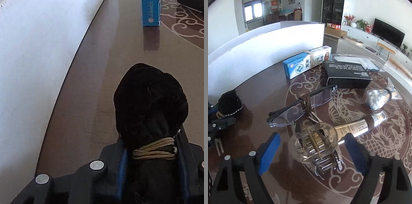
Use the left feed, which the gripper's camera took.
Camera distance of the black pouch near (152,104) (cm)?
9 cm
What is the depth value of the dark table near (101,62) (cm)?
19 cm
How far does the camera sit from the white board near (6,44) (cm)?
10 cm
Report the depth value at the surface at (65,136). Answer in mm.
146 mm
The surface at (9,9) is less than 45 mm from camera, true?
no
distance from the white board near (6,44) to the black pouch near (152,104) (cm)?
9 cm
